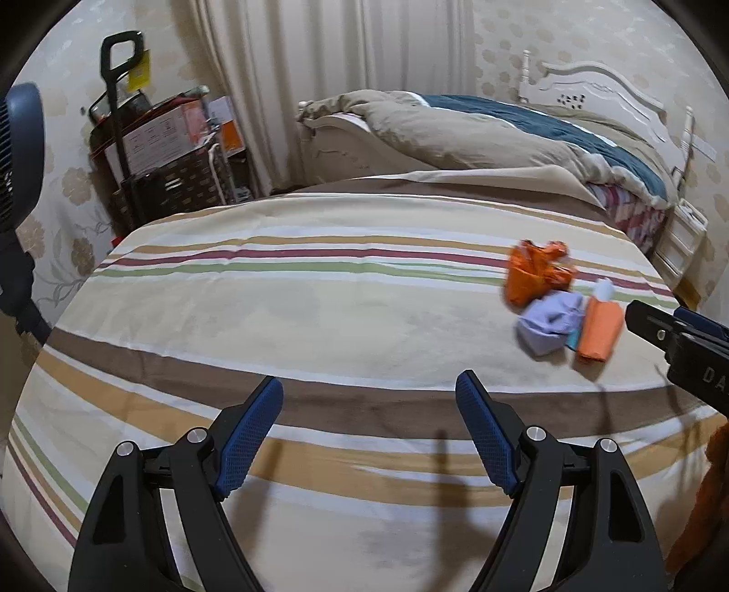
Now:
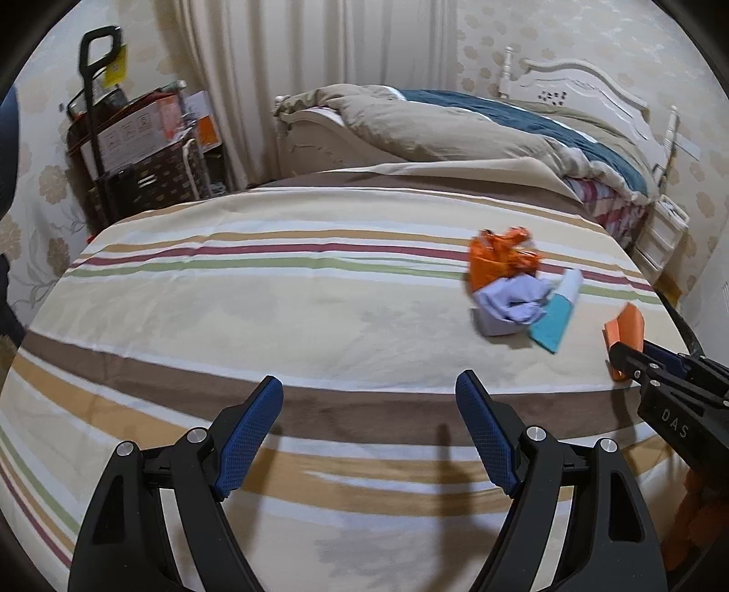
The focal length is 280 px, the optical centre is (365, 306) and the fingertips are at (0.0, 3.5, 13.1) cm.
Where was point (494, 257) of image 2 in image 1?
[532, 269]
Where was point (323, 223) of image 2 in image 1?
[362, 229]
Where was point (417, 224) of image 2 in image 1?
[453, 231]
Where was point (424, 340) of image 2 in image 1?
[464, 343]
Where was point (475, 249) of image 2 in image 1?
[514, 259]
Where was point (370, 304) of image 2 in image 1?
[413, 308]
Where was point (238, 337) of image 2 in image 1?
[283, 338]
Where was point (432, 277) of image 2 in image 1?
[469, 283]
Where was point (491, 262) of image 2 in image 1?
[529, 274]
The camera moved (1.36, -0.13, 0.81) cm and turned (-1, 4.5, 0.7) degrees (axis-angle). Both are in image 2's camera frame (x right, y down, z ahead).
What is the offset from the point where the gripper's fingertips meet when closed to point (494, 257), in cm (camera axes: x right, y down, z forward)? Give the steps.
In image 1: (532, 269)
Lens distortion: too large to triangulate
Depth ~ 17.2 cm
Right of the camera ~ 8.6 cm
Down from the camera ~ -3.3 cm
Offset = (right, down, depth) - fingertips = (8.6, -3.3, 17.2) - (0.0, 3.5, 13.1) = (8.6, -6.8, 4.1) cm
Would closing now pinch that exact spot? no
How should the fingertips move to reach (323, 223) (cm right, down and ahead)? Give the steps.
In image 1: (362, 229)
Lens distortion: too large to triangulate
Depth ~ 24.6 cm
Right of the camera ~ -3.9 cm
Down from the camera ~ -7.6 cm
Offset = (right, down, depth) - fingertips = (-3.9, -7.6, 24.6) - (0.0, 3.5, 13.1) = (-3.9, -11.1, 11.5) cm
Would closing now pinch that exact spot? no
